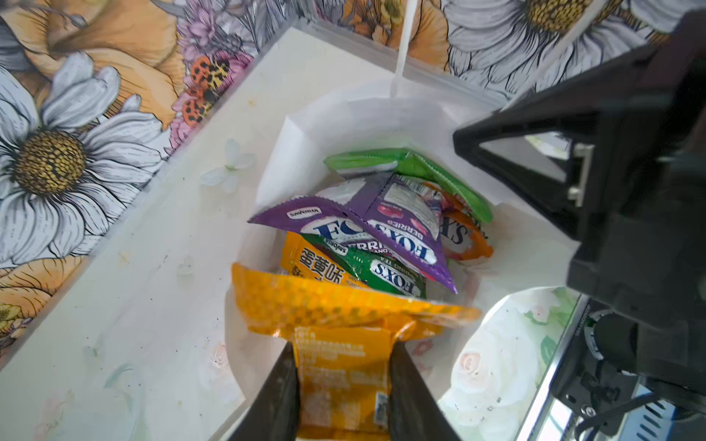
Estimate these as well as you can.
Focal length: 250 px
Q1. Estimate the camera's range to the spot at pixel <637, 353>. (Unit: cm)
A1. about 27.0 centimeters

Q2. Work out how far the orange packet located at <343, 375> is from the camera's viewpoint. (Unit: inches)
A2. about 3.1 inches

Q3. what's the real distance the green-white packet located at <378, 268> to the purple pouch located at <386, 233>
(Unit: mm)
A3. about 54 millimeters

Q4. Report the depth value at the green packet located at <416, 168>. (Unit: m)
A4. about 0.238 meters

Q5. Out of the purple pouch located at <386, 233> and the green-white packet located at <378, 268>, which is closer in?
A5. the purple pouch

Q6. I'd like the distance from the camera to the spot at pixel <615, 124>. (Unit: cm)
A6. about 8.7 centimeters

